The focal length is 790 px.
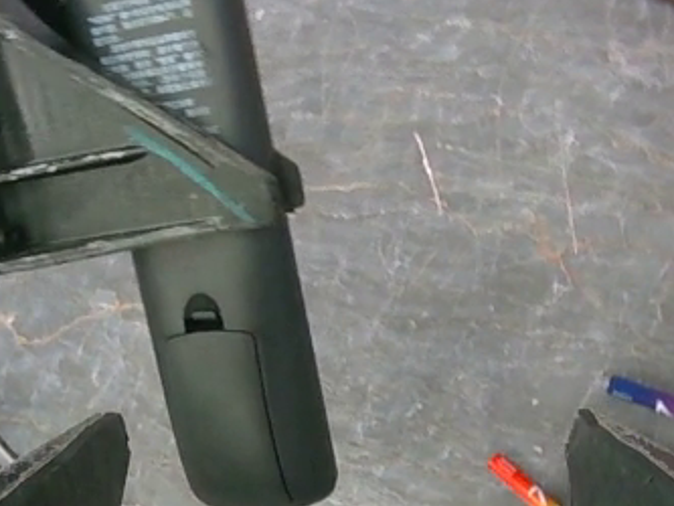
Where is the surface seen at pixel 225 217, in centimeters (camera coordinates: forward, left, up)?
(20.2, 2.8, 0.9)

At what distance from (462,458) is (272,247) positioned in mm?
245

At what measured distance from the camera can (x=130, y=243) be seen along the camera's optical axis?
20.5 centimetres

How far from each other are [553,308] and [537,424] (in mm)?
68

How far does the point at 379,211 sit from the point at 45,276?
0.27 m

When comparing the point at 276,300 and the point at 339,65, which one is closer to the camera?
the point at 276,300

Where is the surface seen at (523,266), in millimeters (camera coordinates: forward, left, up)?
(459, -108, -8)

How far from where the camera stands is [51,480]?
0.373ft

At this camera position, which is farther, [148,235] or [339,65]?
[339,65]

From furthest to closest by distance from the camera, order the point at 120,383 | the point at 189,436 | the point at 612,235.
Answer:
the point at 120,383, the point at 612,235, the point at 189,436

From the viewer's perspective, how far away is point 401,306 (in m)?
0.47

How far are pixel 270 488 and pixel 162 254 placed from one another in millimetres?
74

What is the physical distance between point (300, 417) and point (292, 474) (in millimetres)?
17

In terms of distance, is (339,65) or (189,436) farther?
(339,65)

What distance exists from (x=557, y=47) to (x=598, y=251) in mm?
156

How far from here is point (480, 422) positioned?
42.1 centimetres

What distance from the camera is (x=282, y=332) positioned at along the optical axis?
217 mm

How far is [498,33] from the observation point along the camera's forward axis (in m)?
0.55

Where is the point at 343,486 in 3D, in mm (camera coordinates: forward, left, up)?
(431, -3, -130)

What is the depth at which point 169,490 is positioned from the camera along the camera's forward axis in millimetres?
472

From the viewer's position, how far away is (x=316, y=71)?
602 millimetres

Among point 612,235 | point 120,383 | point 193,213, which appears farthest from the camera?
point 120,383

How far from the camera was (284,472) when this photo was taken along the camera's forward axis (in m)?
0.22
